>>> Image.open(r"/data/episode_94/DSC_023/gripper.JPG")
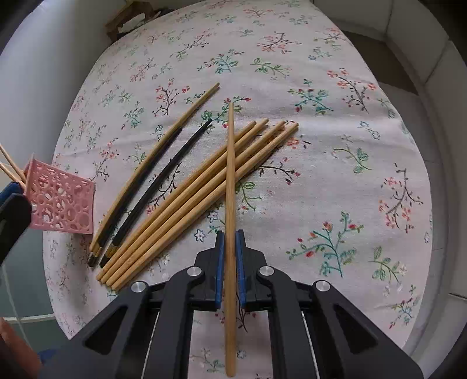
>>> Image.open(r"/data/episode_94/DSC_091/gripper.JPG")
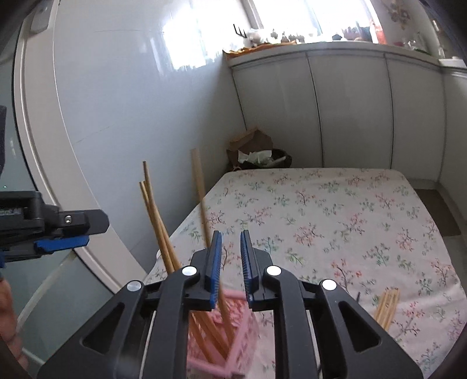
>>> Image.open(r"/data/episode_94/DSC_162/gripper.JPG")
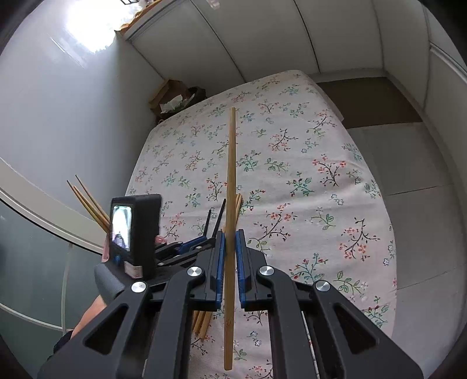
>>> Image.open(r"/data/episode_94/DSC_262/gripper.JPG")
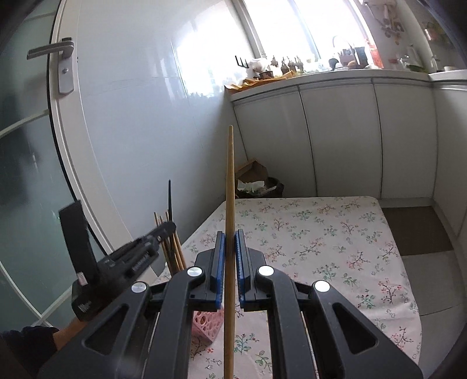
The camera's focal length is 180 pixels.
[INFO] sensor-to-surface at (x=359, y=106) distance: 624 mm
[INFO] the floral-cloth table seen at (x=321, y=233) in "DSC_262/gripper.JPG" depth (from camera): 412 mm
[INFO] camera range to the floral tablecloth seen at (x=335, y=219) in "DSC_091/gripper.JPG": 306 mm
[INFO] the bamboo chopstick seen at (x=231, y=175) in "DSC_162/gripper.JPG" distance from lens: 136 mm
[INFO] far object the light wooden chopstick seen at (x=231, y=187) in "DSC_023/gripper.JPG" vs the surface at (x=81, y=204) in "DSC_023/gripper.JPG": the surface at (x=81, y=204) in "DSC_023/gripper.JPG"
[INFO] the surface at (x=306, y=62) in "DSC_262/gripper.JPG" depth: 1087 mm
